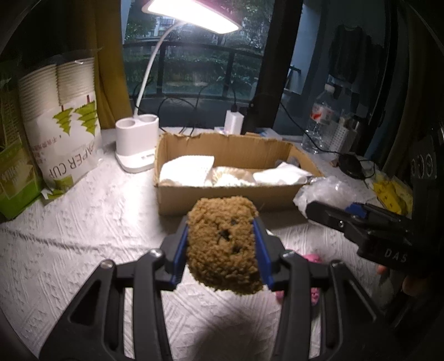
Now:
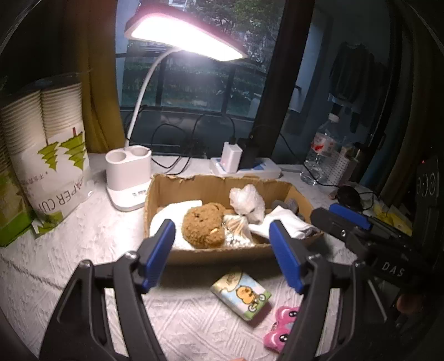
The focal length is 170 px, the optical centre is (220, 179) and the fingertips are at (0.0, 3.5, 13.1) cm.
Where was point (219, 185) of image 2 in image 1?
[223, 141]
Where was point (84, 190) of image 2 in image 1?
[95, 157]
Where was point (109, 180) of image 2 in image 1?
[118, 147]
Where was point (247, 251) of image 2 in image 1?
[252, 191]
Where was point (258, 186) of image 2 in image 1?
[260, 143]
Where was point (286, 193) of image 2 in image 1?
[287, 154]
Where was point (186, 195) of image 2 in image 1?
[193, 151]
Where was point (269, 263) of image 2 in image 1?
[276, 214]
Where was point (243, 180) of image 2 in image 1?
[245, 138]
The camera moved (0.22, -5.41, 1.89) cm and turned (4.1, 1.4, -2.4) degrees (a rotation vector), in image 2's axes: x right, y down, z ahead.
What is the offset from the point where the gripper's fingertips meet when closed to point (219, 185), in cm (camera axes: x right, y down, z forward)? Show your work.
In image 1: (223, 141)
Lens distortion: small
Without the rotation = (223, 141) rotated by (-4.1, -1.4, 2.4) degrees = (220, 154)
Disparity in y = 154 - 185 = -31 px
Pixels from centre = 154 - 179 = -25 px
Depth = (focal length · move down - pixels from centre · move ahead) / disparity = (170 · (-5.41) - (-25) · 1.89) / (-31) = (-919.7 - (-47.25)) / (-31) = -872.45 / (-31) = 28.1 cm
Right of the camera = (x - centre x) · depth / focal length = (219 - 220) · 28.1 / 170 = -0.2 cm
Down from the camera = (y - centre y) · depth / focal length = (185 - 179) · 28.1 / 170 = 1.0 cm
From the fingertips = (right, down, depth) - fingertips = (-0.2, 1.0, 28.1) - (0.0, 3.5, 13.1) = (-0.2, -2.5, 15.0) cm
Is that point where the fingertips would close? no
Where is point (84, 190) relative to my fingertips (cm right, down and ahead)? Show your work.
In image 1: (95, 157)
Lens distortion: too large to triangulate
Depth by eye ≈ 23.3 cm
Right of the camera ≈ -24.4 cm
Down from the camera ≈ 2.0 cm
From the fingertips = (right, down, depth) - fingertips = (-24.4, 2.0, 23.3) - (0.0, 3.5, 13.1) = (-24.4, -1.5, 10.2) cm
Is that point where the fingertips would close? no
